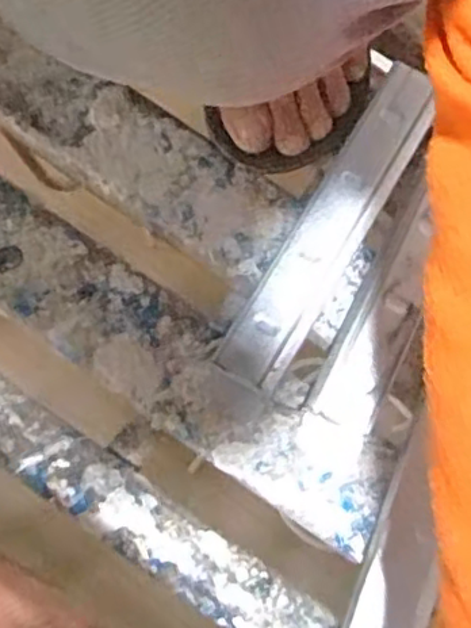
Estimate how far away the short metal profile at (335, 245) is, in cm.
45.4
